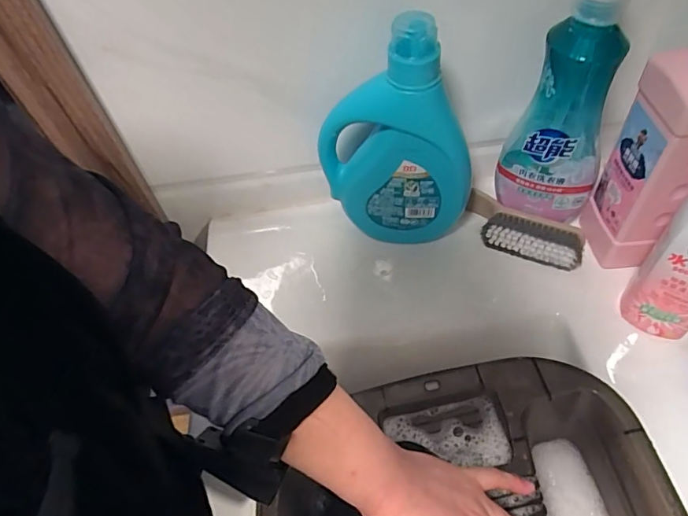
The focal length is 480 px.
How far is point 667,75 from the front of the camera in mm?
357

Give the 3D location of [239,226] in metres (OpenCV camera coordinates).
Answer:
(-0.127, -0.038, 0.612)

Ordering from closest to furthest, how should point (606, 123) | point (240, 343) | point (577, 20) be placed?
1. point (240, 343)
2. point (577, 20)
3. point (606, 123)

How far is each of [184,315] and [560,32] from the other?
0.373 m

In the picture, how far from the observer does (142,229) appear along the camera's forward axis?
287 mm

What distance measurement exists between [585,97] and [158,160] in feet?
1.463

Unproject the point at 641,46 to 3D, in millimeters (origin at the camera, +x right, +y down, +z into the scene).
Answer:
(287, -204, 439)

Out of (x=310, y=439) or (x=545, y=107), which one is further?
(x=545, y=107)

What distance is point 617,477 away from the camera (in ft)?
1.272

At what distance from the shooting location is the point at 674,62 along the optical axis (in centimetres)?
35.8

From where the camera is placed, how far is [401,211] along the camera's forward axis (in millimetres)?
503

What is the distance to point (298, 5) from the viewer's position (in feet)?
1.985

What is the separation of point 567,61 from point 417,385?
1.014 feet

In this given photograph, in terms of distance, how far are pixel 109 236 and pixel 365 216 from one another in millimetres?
297

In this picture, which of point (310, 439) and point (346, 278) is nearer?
point (310, 439)

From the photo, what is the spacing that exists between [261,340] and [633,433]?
32.0 cm

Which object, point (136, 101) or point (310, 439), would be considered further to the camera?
point (136, 101)

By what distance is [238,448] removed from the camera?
0.346 metres

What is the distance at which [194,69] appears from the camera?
473mm

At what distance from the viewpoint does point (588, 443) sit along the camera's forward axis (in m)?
0.421

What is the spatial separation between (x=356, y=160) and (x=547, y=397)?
11.48 inches

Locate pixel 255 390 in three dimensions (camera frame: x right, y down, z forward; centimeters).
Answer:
(-5.5, 8.4, 30.4)

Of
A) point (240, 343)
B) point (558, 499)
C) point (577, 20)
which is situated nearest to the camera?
point (240, 343)
